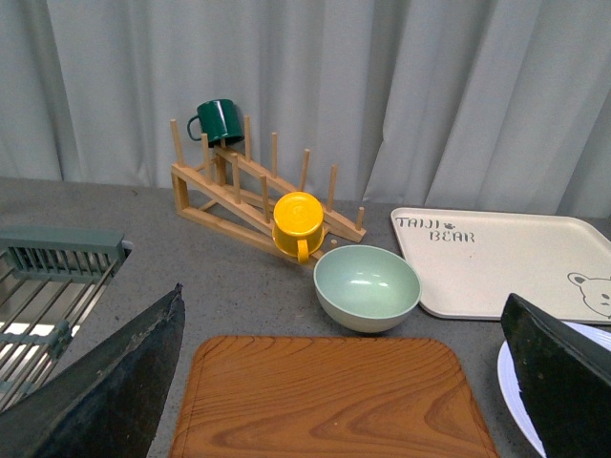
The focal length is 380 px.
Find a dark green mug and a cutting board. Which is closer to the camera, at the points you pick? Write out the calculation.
Dark green mug: pixel (217, 114), depth ≈ 65.7 cm
Cutting board: pixel (265, 396), depth ≈ 38.8 cm
Depths: 38.8 < 65.7
Closer: cutting board
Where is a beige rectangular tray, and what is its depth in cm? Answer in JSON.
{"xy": [472, 258], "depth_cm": 63.4}
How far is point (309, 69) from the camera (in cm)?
64.0
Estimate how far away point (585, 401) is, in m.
0.073
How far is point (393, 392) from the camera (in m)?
0.401
